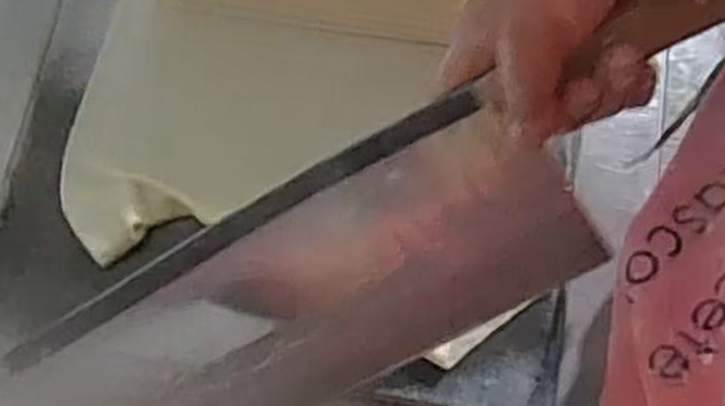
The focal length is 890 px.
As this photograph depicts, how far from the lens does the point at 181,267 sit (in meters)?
0.446

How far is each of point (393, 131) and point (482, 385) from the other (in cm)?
18.7

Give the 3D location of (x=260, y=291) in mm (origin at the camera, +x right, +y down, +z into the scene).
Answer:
(-50, 44, 442)

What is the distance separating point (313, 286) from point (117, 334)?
111 mm

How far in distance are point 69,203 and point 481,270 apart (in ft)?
0.935

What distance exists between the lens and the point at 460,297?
0.436 m

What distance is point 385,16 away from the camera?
58.5cm

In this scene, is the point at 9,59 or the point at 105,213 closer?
the point at 105,213

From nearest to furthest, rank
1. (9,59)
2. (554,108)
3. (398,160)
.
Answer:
(554,108)
(398,160)
(9,59)

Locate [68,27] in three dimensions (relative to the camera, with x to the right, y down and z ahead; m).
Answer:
(-0.202, -0.121, 0.630)

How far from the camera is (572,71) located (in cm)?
37.3

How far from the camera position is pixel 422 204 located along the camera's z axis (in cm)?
42.2

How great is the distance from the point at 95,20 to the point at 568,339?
38.5 centimetres

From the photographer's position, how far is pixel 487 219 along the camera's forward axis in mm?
422

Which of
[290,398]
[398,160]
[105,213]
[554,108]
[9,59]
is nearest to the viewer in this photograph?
[554,108]

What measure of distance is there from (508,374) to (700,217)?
192mm

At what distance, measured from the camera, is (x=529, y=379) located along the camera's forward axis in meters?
0.521

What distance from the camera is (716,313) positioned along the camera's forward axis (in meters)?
0.334

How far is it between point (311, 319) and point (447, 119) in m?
0.121

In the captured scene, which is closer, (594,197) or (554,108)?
(554,108)

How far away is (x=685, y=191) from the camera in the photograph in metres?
0.372

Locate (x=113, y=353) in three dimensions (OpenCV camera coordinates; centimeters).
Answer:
(-13.0, 7.9, 47.5)

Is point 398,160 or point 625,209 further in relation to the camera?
point 625,209
